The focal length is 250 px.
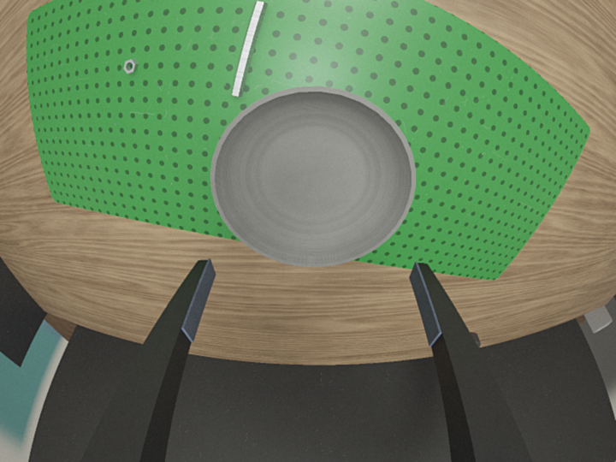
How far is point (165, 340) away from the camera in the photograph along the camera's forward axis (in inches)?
2.84

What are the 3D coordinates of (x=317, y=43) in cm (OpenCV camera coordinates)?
(0.6, -11.2, 12.3)

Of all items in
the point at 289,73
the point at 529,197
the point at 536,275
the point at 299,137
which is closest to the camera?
the point at 289,73

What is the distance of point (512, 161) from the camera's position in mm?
162

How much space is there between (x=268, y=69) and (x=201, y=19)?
0.058 m

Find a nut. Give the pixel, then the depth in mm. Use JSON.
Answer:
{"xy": [128, 68], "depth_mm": 122}

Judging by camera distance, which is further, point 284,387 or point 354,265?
point 284,387

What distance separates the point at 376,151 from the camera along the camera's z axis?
158 millimetres

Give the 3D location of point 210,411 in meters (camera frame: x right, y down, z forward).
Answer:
(-0.220, 0.407, 0.443)

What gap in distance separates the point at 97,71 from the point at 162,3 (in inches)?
2.95

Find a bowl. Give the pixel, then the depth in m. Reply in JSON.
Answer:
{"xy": [313, 176], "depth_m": 0.178}

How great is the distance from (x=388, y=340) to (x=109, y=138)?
41.9 centimetres

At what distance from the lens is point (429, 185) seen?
183 mm

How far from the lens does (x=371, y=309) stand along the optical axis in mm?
291

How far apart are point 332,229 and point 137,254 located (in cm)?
21.8

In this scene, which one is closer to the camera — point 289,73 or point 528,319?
point 289,73

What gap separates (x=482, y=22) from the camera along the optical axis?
100 mm

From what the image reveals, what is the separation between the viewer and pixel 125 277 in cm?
27.3

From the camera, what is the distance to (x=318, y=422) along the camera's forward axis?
1.436 feet
